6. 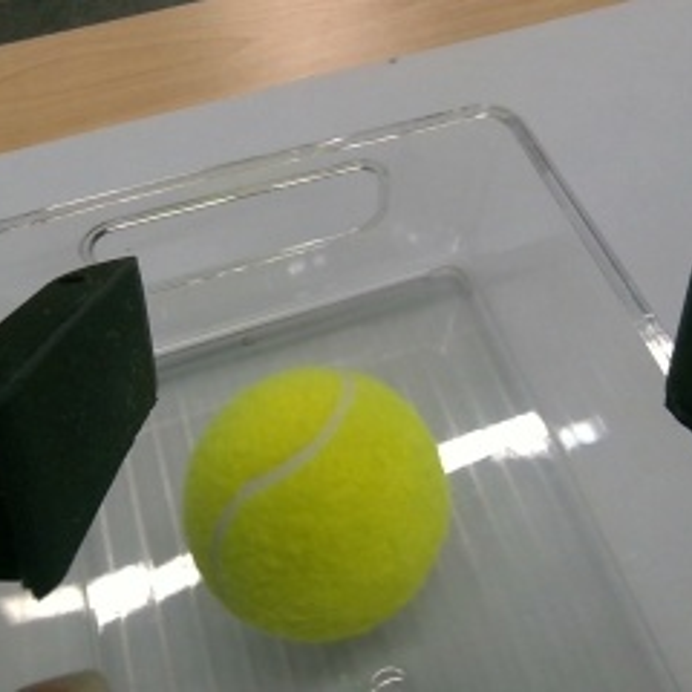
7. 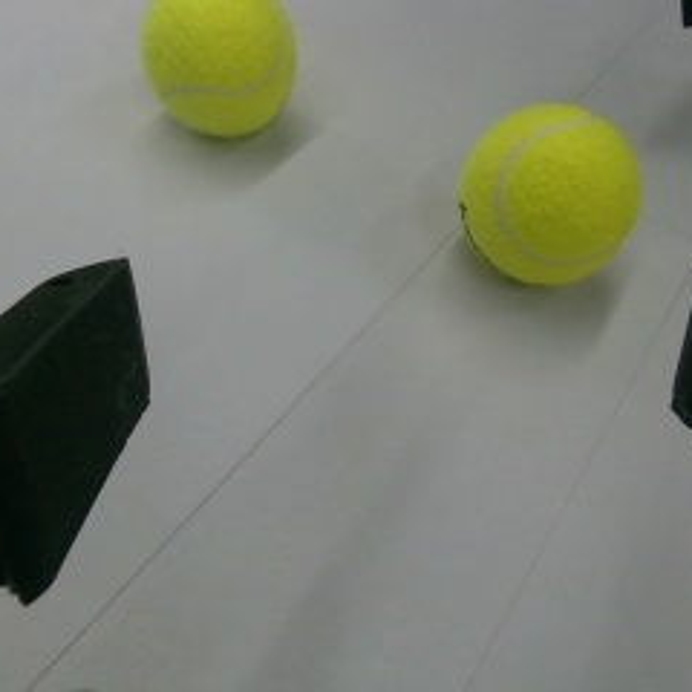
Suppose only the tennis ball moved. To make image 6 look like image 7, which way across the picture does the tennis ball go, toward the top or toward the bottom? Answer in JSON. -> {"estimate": "toward the top"}
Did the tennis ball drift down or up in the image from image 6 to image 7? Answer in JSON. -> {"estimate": "up"}
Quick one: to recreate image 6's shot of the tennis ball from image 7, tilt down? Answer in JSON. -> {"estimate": "no"}
